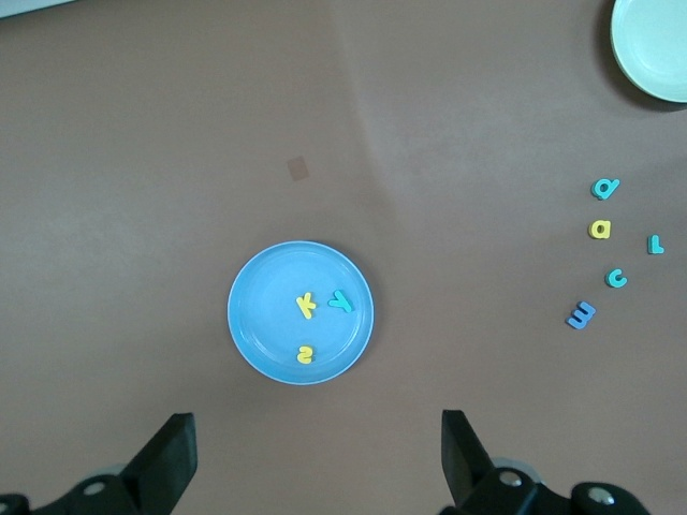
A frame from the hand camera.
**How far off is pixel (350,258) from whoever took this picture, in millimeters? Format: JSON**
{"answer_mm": 577}

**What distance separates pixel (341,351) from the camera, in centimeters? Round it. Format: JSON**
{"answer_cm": 58}

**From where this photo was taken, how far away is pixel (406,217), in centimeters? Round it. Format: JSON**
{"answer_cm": 57}

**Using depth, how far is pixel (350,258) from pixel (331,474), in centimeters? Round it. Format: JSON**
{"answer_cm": 32}

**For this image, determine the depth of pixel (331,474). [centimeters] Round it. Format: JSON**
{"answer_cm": 61}

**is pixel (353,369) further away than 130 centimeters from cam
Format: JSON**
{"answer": false}

